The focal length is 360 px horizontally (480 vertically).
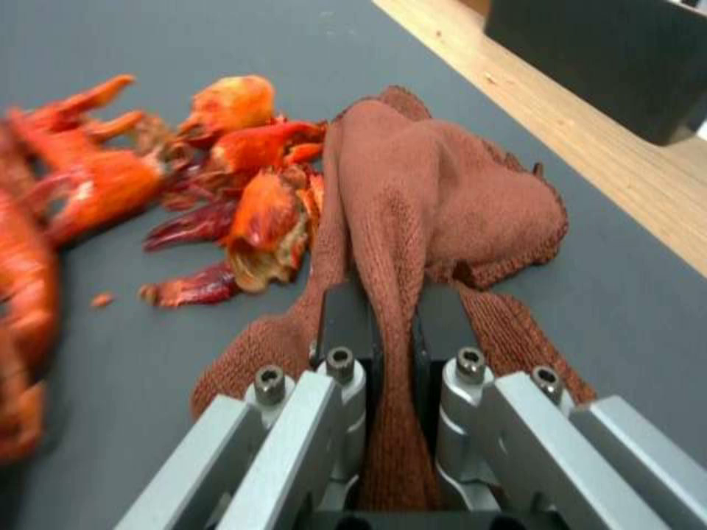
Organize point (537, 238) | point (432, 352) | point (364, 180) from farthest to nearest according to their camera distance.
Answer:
point (537, 238)
point (364, 180)
point (432, 352)

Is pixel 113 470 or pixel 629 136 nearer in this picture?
pixel 113 470

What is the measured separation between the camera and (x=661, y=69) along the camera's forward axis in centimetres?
34.0

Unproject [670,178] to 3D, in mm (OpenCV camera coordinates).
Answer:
(289, -60, 323)

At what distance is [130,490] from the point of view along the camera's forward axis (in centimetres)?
9.5

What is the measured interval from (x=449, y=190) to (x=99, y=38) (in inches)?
9.33

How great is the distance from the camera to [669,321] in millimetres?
192

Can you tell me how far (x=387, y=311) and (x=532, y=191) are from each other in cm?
10.4

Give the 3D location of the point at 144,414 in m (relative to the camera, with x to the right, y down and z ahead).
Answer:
(-0.062, 0.033, 0.106)

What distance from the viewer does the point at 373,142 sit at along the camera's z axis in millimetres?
138

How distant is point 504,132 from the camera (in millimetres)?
291

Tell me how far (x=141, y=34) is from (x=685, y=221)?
414 millimetres

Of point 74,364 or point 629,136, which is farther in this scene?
point 629,136

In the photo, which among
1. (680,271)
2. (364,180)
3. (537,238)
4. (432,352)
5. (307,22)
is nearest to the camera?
(432,352)

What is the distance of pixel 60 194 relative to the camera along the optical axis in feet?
0.475

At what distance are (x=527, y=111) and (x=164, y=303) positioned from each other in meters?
0.334

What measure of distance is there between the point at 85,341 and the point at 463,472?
0.118m

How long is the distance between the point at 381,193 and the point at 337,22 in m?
0.297

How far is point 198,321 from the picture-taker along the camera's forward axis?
129mm

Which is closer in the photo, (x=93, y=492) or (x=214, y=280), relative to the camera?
(x=93, y=492)

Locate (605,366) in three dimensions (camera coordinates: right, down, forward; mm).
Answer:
(114, 34, 161)

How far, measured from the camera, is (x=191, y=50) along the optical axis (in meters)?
0.250

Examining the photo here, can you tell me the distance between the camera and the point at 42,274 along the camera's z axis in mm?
124
